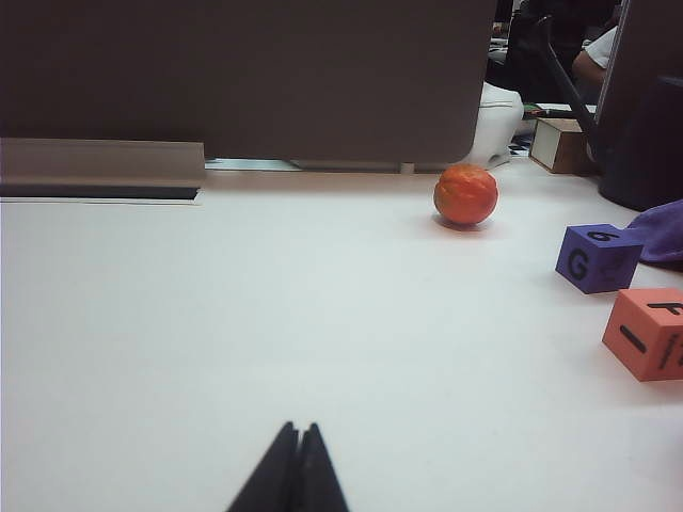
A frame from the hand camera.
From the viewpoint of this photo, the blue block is 46 centimeters away.
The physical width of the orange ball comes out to 7 centimeters.
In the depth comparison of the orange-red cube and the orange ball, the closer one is the orange-red cube.
